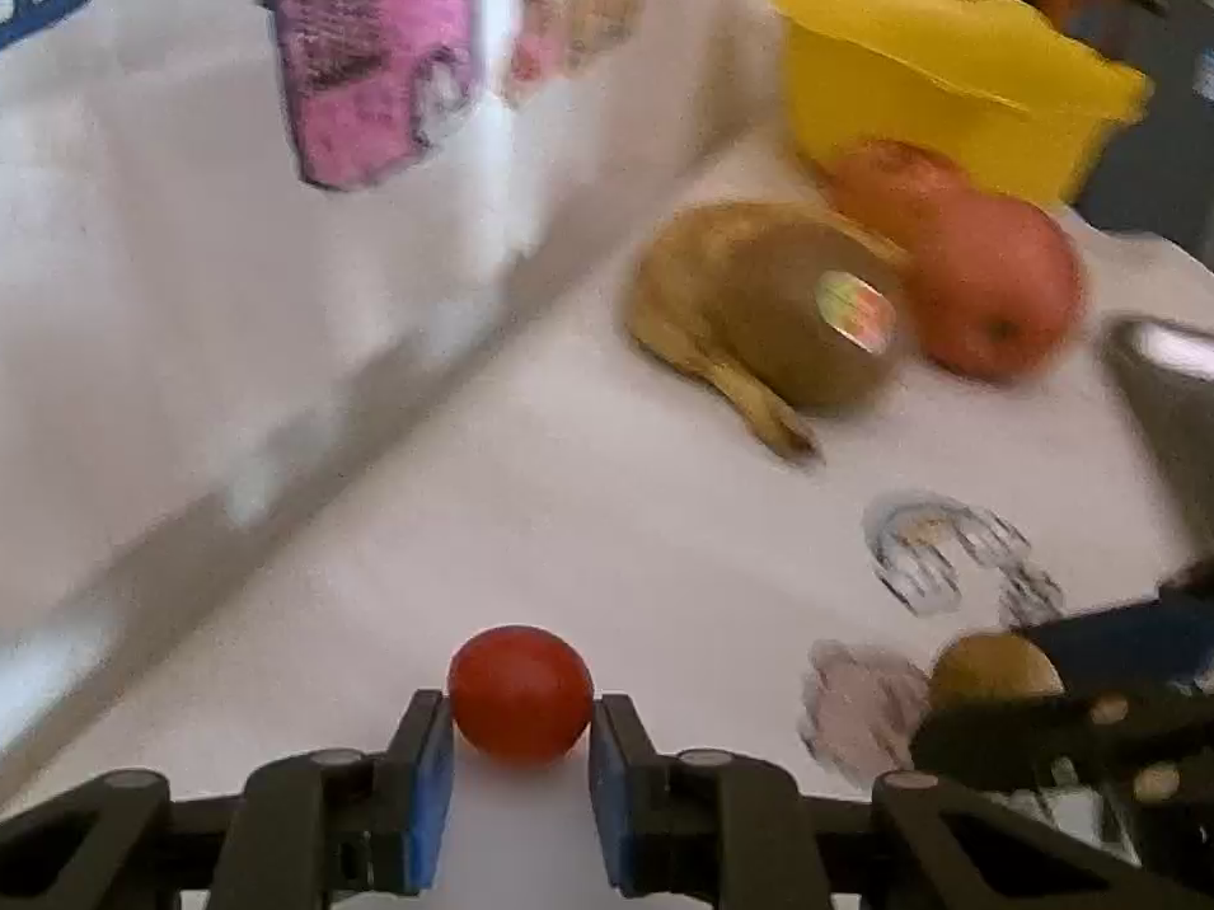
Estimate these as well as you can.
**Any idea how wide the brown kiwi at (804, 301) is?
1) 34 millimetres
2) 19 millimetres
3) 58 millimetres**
3)

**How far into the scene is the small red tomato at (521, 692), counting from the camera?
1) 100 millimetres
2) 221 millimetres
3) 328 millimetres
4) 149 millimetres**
4)

